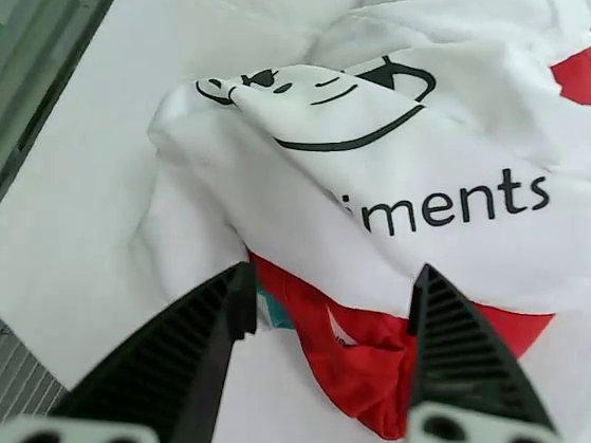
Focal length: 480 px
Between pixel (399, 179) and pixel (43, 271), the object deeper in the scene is pixel (43, 271).
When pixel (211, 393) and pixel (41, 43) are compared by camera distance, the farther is pixel (41, 43).
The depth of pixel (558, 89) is 0.175 metres.
